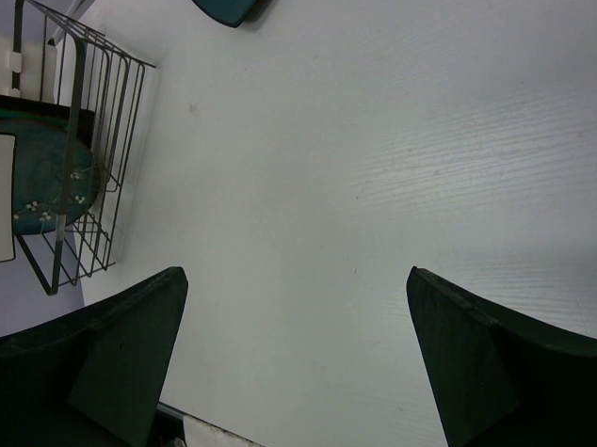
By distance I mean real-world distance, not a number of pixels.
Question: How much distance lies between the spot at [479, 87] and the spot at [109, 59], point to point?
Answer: roughly 0.569 metres

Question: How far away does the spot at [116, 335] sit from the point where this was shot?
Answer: Looks like 0.093 metres.

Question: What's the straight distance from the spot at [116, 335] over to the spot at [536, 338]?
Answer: I get 0.096 metres.

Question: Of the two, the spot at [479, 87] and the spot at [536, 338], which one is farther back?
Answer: The spot at [479, 87], I'd say.

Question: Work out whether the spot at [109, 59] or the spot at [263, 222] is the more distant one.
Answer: The spot at [109, 59] is more distant.

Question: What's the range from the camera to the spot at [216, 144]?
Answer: About 0.457 metres from the camera.

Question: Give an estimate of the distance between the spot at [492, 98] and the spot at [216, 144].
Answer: roughly 0.310 metres

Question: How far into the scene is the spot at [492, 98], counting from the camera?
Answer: Looks like 0.260 metres.

